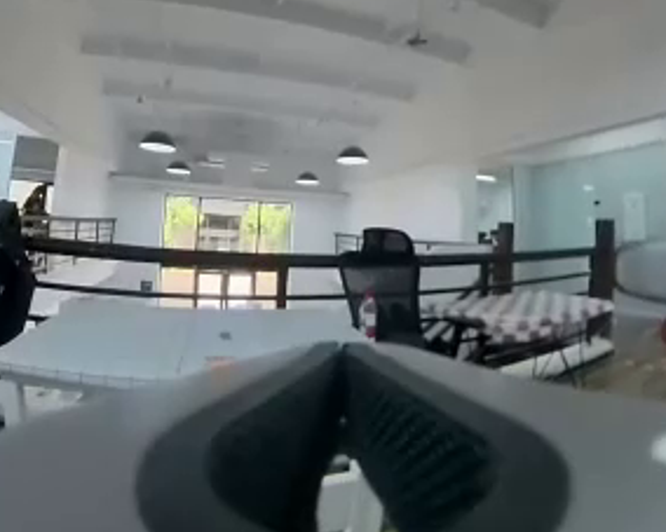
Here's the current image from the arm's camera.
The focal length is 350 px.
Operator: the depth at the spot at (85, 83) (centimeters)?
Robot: Approx. 414.4 cm.
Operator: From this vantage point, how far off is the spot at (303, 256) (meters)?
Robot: Approx. 1.877 m.
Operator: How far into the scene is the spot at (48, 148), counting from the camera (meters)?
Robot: Approx. 4.470 m.
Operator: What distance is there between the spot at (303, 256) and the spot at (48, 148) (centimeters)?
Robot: Approx. 533.8 cm.
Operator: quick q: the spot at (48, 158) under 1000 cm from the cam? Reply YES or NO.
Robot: YES.
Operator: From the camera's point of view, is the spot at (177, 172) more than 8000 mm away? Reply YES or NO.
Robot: NO.
